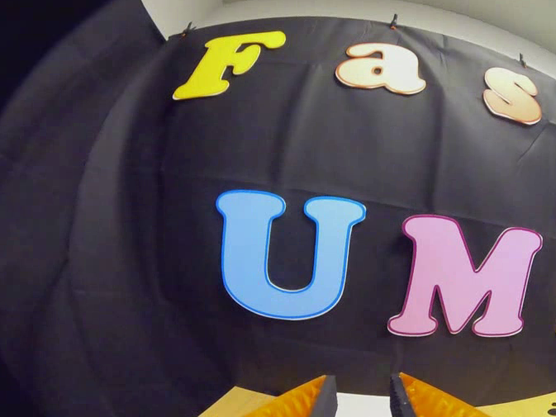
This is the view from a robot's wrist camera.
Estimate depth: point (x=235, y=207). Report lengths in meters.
Around 0.617 meters
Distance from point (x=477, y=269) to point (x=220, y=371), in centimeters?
Around 75.3 centimeters
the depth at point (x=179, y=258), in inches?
Around 26.1 inches
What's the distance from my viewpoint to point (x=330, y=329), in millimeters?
Around 530 millimeters
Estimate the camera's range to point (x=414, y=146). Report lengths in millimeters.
Around 519 millimeters
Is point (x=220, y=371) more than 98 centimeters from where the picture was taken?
No
